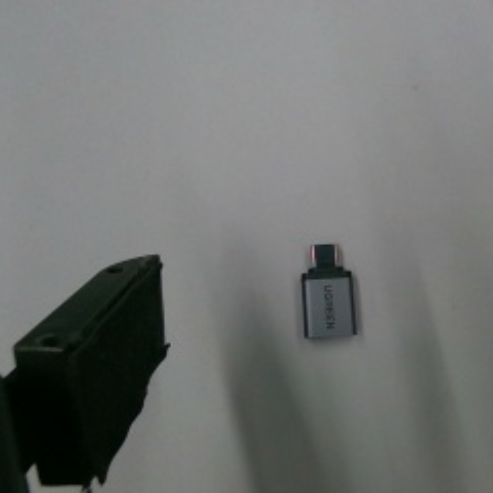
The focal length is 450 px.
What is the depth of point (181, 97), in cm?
14.5
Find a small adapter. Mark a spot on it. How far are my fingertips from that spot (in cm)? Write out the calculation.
Where the fingertips would meet: at (326, 272), depth ≈ 11.2 cm
Small adapter: at (325, 282), depth ≈ 12.6 cm
Forward = object depth − fingertip depth = 12.6 − 11.2 = 1.4 cm
Right of the fingertips ≈ 0.1 cm
Down from the fingertips ≈ 0.4 cm
Total distance = √(forward² + right² + down²) = √(1.4² + 0.1² + 0.4²) = 1.5 cm
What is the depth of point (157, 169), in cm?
14.1
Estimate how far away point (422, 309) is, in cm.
13.1
